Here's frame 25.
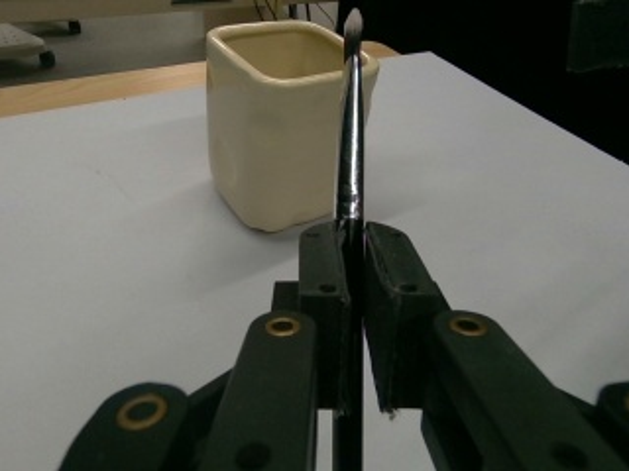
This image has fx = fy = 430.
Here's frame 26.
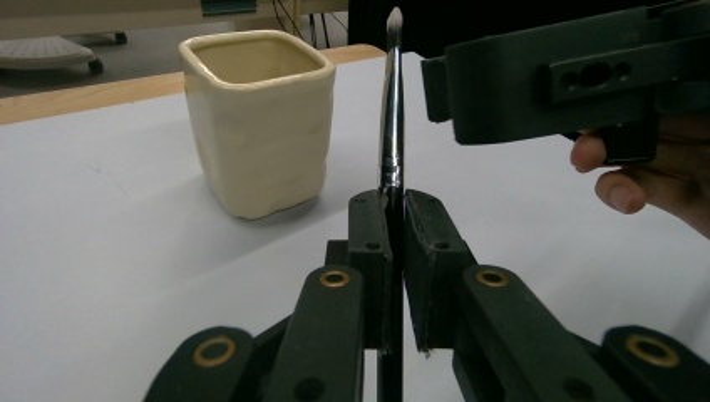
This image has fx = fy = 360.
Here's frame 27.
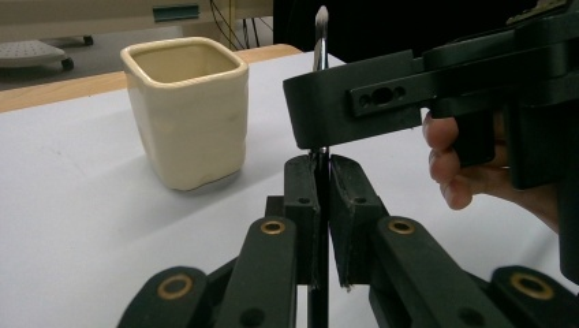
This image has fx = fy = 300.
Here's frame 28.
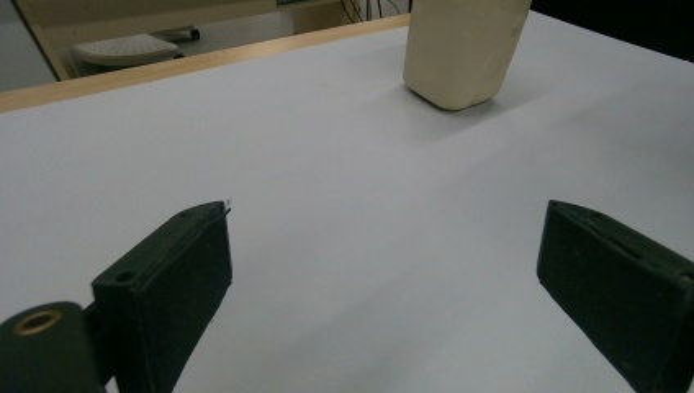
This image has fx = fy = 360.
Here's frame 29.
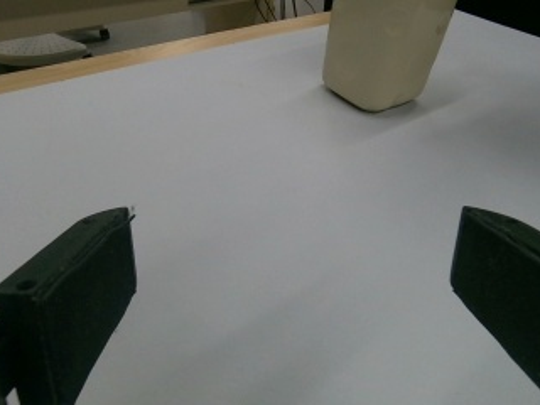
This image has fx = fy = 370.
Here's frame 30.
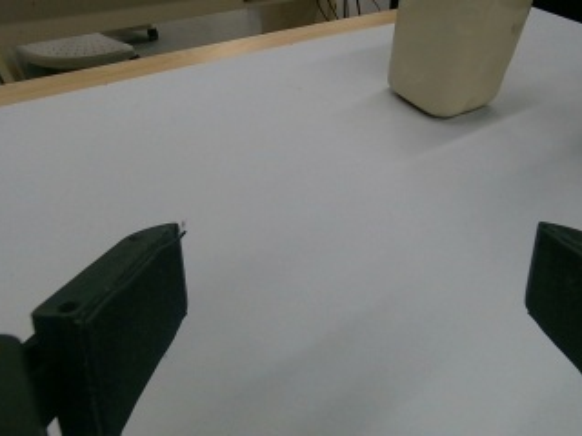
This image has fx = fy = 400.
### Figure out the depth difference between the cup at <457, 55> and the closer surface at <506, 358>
Roughly 11.0 cm.

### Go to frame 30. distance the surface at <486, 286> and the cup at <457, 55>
~18.0 cm

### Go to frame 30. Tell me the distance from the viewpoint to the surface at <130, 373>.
About 7.4 cm from the camera.

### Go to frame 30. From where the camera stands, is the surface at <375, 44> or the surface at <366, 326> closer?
It's the surface at <366, 326>.

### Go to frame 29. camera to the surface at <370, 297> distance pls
It's about 20.2 cm away.

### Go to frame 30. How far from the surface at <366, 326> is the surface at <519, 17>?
26.5 cm or so.

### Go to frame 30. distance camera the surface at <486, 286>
The depth is 20.8 cm.

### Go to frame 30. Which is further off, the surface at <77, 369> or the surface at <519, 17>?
The surface at <519, 17>, it's more distant.

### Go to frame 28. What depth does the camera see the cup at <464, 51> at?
It's 29.6 cm away.

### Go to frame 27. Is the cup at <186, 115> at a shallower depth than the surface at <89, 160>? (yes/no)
Yes

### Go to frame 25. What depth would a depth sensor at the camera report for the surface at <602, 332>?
26.4 cm.

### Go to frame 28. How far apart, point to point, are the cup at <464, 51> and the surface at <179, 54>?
Best guess: 183.5 cm.

